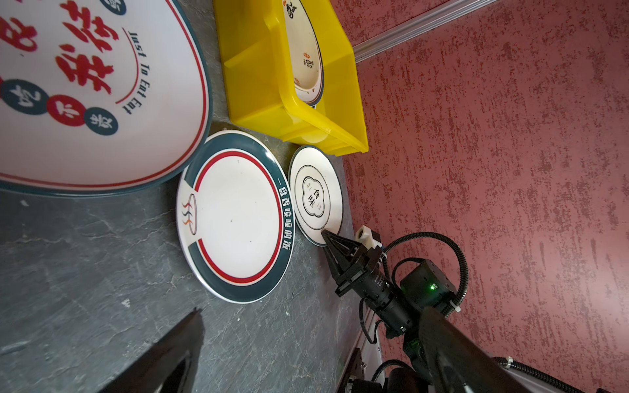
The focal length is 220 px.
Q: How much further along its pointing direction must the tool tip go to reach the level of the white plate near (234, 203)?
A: about 6 inches
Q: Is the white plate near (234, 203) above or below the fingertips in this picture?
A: above
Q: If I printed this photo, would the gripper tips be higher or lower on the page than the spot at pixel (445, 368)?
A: higher
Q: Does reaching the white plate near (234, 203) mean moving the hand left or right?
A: left
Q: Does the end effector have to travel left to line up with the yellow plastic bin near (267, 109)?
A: yep
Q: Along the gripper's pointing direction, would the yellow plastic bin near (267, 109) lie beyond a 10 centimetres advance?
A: yep
